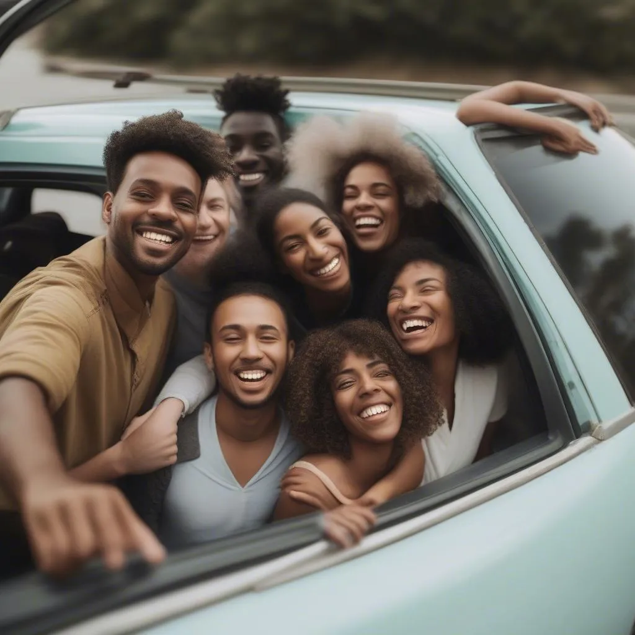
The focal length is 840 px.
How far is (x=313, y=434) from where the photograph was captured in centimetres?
192

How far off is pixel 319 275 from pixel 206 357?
1.26 feet

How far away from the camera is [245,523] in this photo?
5.92ft

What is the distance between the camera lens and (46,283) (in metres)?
1.82

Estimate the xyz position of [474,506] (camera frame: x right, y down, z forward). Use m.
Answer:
(0.29, 0.35, 1.55)

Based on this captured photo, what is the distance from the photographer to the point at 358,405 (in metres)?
1.88

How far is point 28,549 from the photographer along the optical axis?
5.47 ft

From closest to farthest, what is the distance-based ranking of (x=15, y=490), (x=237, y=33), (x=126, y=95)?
(x=15, y=490) → (x=126, y=95) → (x=237, y=33)

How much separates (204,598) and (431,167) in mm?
1309

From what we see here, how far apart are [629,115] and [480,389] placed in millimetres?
3210

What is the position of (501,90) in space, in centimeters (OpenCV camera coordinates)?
(52, -64, 235)

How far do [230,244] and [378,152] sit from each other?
1.61ft

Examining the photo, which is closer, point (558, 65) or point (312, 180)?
point (312, 180)

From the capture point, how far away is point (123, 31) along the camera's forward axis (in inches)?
243

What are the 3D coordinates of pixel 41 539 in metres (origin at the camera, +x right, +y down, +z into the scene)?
(-0.36, 0.29, 1.10)

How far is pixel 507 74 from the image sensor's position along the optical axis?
838 centimetres

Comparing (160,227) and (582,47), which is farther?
(582,47)

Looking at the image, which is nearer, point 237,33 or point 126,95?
point 126,95

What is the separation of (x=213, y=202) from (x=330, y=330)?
594mm

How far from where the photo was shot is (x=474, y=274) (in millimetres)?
2119

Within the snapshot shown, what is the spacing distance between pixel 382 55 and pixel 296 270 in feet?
20.0

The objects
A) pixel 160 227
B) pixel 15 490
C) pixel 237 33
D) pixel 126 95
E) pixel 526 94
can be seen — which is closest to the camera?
pixel 15 490

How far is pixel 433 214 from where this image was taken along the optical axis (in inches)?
87.4
